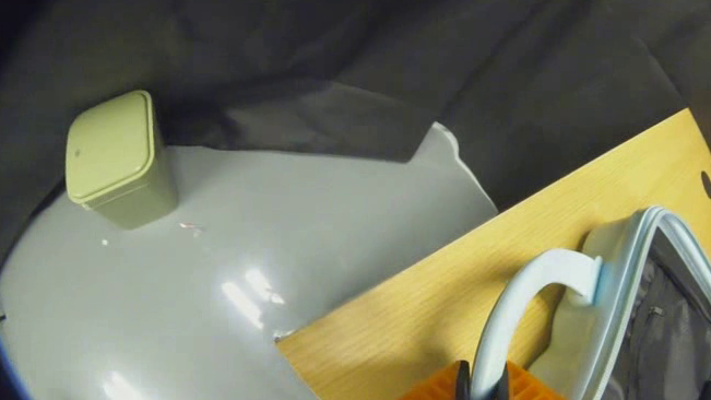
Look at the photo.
**Can you tell how far the spot at (400, 67) is from the camera?**
The spot at (400, 67) sits about 65.2cm away.

**Under 200cm from the camera, the spot at (297, 320)?**
Yes.

**If I drew a straight line from the spot at (389, 128) to the spot at (400, 67), how long would it be?**
Looks like 19.4cm.

**Depth to the spot at (306, 136), please.**
Roughly 77.8cm from the viewpoint.

**How far away does the spot at (600, 269) sit from the point where this was shot?**
I'd say 14.5cm.

**I'm trying to tell which is farther from the camera, the spot at (389, 128) or the spot at (556, 28).**
The spot at (389, 128) is further away.

**Guess how far the spot at (620, 27) is from the lens.**
44.8cm.

**How far would I have to move to get from the spot at (556, 28) to the spot at (297, 320) in a straight line?**
Estimated: 88.3cm.

